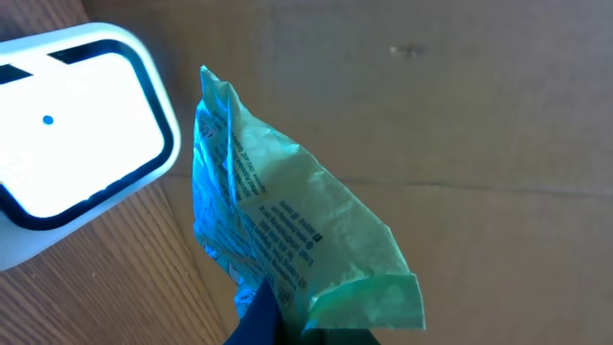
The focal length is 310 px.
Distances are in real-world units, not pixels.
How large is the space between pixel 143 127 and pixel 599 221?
12.24 inches

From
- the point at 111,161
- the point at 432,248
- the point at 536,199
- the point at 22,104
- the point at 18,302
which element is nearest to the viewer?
the point at 22,104

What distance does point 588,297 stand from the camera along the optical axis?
0.830 ft

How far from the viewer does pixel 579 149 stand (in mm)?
201

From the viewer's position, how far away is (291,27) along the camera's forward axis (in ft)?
0.705

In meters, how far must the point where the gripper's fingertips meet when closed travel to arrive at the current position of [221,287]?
0.323

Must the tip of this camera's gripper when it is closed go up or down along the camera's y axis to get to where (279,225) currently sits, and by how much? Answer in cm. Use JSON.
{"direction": "up", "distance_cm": 2.1}

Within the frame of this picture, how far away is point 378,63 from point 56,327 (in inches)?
11.21

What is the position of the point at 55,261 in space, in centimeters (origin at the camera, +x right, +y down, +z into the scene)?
(-16.9, 6.1, 20.9)

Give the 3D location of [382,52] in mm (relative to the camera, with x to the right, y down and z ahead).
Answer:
(53, -79, 207)

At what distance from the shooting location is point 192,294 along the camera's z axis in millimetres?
344

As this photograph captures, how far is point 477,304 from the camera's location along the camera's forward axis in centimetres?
29.2

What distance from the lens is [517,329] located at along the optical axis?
29.2 cm

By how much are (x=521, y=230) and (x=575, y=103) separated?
103 mm

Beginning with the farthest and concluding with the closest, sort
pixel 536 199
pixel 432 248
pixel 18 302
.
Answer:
1. pixel 432 248
2. pixel 536 199
3. pixel 18 302

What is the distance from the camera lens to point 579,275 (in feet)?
0.806

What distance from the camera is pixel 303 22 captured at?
0.692 ft

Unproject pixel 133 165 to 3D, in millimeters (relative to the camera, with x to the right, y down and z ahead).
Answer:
(-96, -3, 174)

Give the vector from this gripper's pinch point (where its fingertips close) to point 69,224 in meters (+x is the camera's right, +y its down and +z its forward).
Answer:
(-0.117, -0.008, 0.060)

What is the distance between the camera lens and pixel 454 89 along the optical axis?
0.205 meters

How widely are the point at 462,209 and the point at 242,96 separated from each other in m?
0.199

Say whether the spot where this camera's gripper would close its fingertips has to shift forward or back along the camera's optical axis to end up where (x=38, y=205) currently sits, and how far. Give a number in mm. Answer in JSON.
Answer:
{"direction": "forward", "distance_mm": 47}

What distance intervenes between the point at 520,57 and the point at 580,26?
0.029 m

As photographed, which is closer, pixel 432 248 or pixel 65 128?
pixel 65 128

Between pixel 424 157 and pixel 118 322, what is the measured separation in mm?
281

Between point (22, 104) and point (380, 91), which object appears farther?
point (380, 91)
